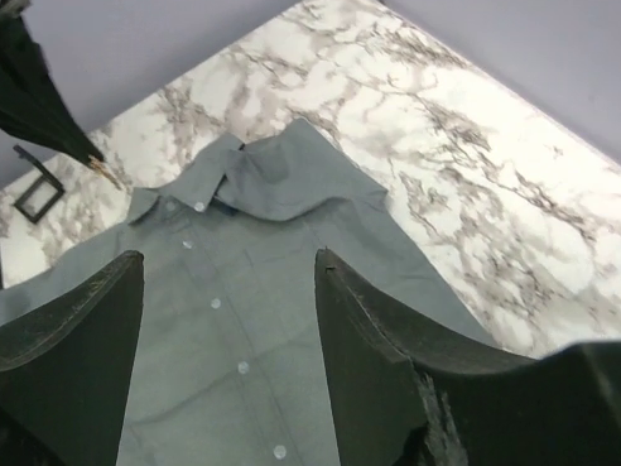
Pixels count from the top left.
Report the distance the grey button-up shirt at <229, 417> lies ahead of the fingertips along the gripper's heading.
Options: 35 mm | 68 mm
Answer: 68 mm
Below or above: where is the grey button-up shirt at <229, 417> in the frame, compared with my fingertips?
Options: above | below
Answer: below
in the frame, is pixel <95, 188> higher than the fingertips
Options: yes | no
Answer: yes
